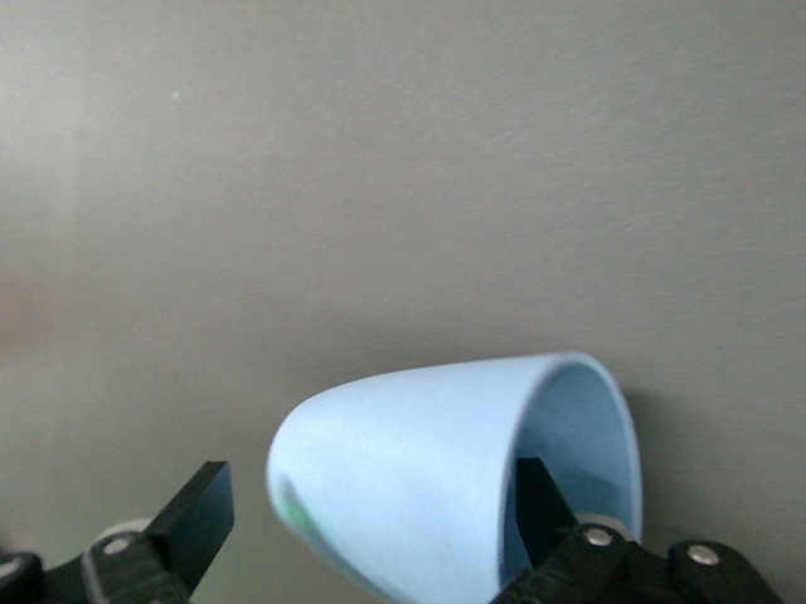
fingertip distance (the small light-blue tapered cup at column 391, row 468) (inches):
2.0
